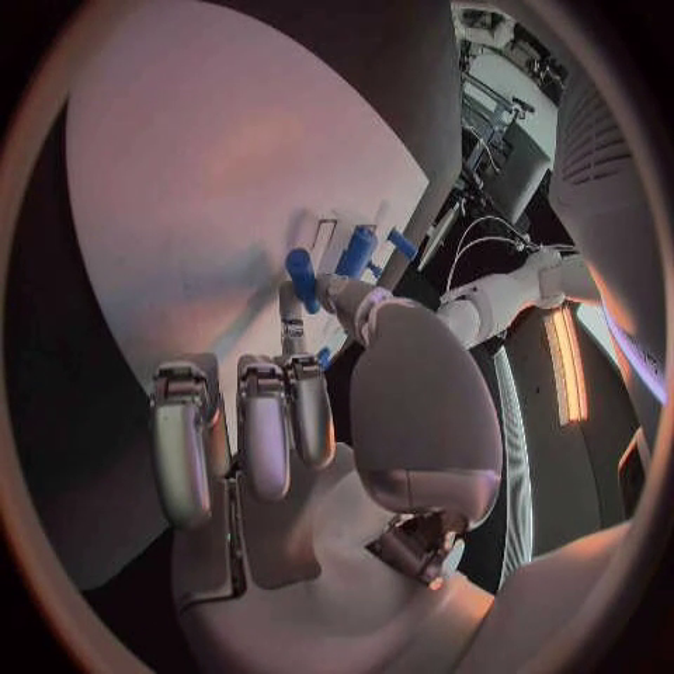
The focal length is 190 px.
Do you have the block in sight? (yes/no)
Yes
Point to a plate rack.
No plate rack visible
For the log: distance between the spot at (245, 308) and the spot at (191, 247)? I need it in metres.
Roughly 0.055 m
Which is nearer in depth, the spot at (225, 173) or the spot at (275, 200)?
The spot at (225, 173)
